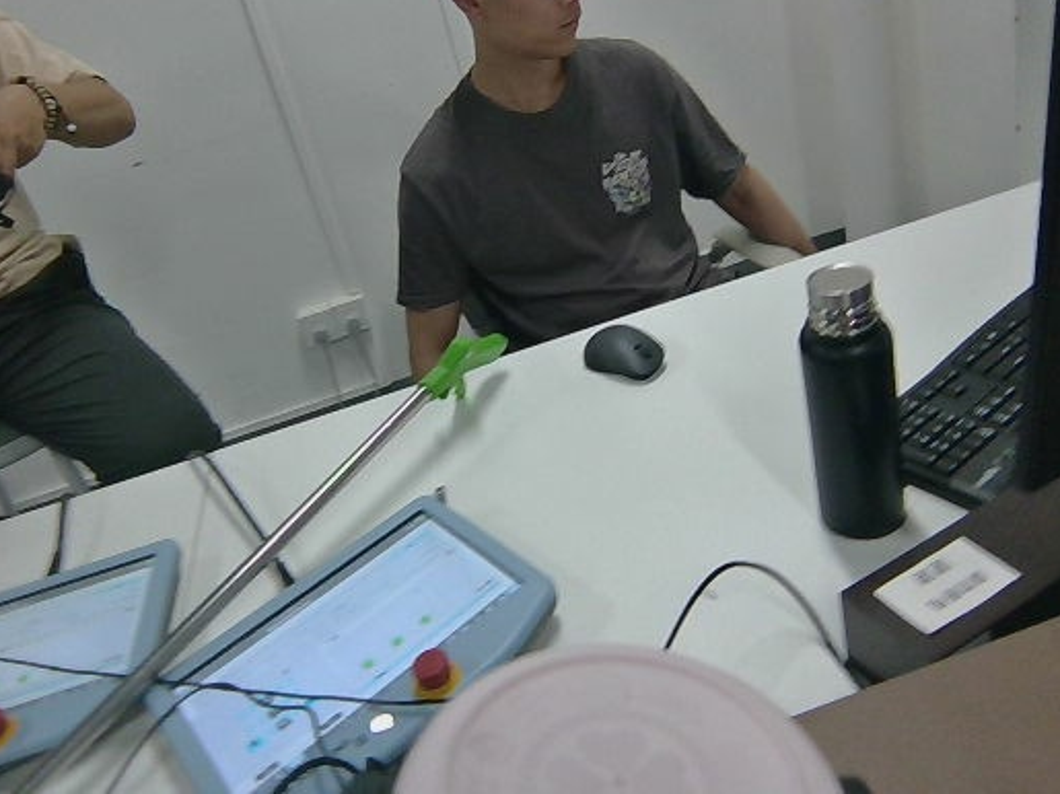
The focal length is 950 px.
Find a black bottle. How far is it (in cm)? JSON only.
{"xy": [846, 356], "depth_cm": 74.5}
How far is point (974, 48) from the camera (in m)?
1.791
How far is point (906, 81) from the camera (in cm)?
200.7
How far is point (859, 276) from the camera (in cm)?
74.7
